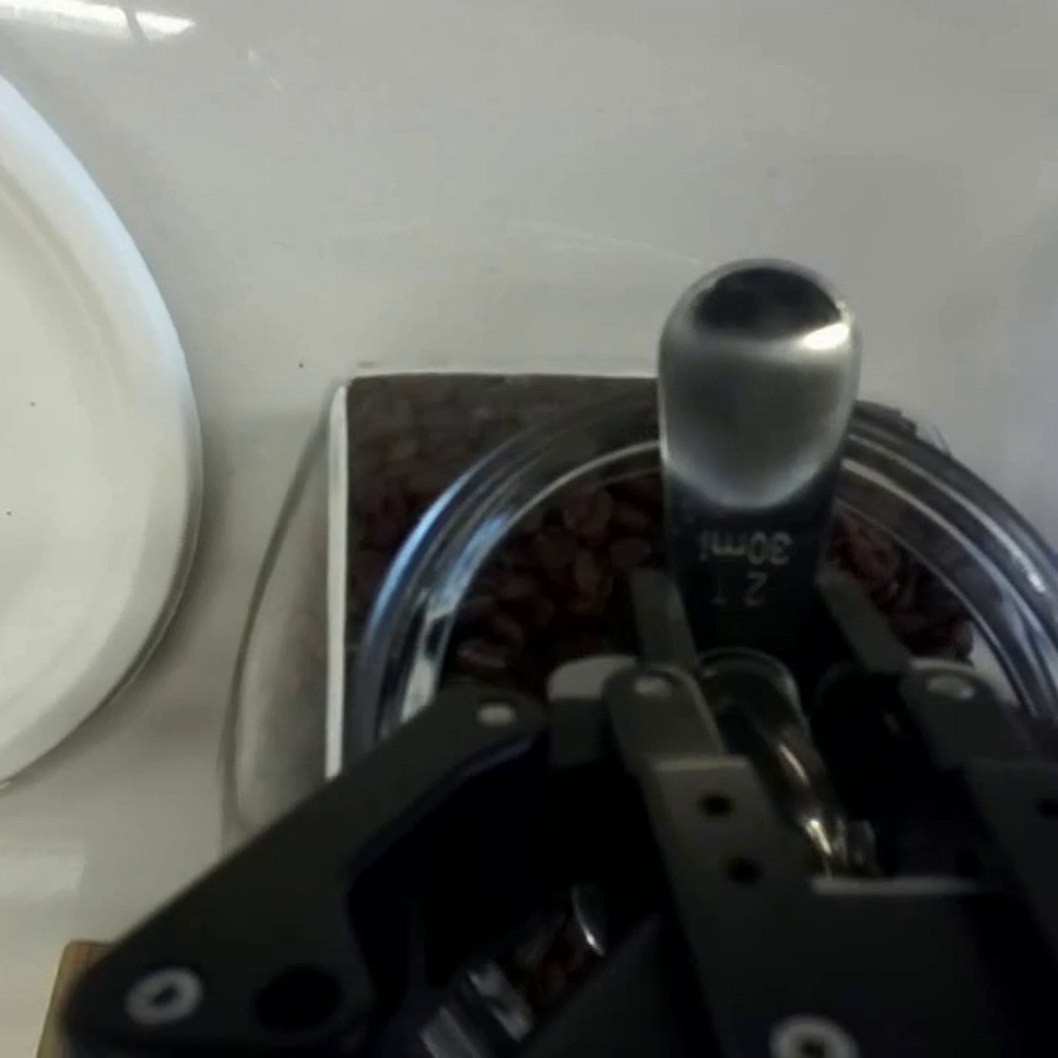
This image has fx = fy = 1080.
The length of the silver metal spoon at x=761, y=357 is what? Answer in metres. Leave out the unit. 0.059
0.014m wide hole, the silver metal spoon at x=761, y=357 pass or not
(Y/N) N
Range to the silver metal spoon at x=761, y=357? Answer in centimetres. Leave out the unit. 15.3
